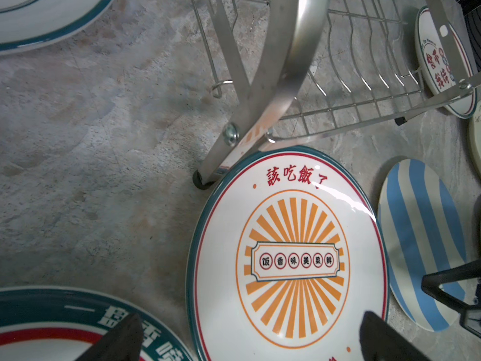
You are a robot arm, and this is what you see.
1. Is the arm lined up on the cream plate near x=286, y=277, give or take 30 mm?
No.
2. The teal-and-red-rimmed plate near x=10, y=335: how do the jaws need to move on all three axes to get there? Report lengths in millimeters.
Left by 113 mm; down by 17 mm; forward by 7 mm.
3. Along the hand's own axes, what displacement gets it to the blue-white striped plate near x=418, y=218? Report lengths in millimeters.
Right by 231 mm; down by 83 mm; forward by 198 mm.
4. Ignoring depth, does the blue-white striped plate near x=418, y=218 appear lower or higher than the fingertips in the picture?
Higher.
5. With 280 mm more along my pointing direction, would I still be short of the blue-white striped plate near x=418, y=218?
No.
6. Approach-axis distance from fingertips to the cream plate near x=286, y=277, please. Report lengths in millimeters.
About 81 mm.
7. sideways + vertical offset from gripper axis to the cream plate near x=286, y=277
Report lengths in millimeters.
Right by 31 mm; down by 61 mm.
